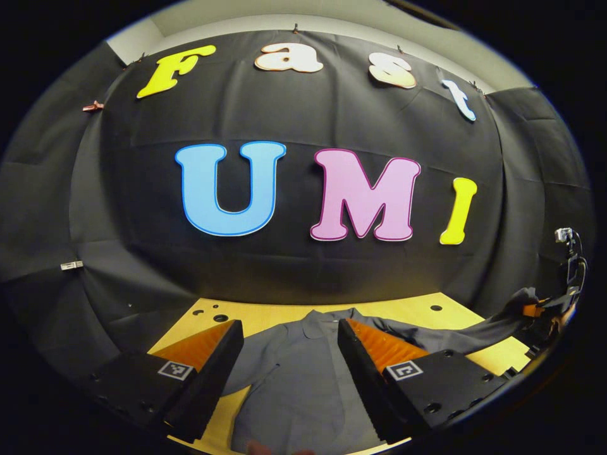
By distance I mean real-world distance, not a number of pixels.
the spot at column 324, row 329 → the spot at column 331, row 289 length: 7.1 inches
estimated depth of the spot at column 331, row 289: 27.5 inches
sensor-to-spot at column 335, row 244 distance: 25.1 inches
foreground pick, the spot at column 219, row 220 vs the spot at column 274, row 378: the spot at column 274, row 378
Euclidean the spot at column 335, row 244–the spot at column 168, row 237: 21.9 inches
